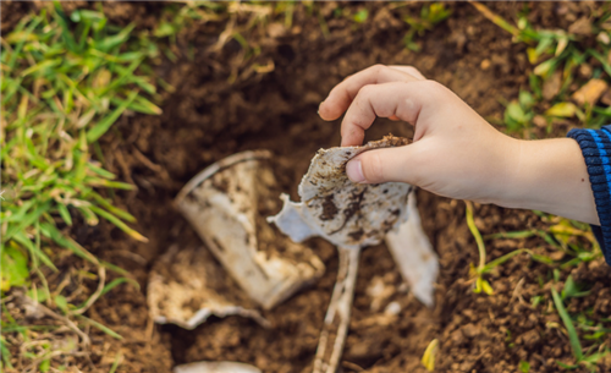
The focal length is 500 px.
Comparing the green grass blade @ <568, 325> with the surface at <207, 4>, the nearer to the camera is the green grass blade @ <568, 325>.
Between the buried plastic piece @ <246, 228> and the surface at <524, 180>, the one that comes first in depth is the surface at <524, 180>.
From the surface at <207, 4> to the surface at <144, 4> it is 3.9 cm.
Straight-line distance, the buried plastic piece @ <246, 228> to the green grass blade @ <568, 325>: 18.3 cm.
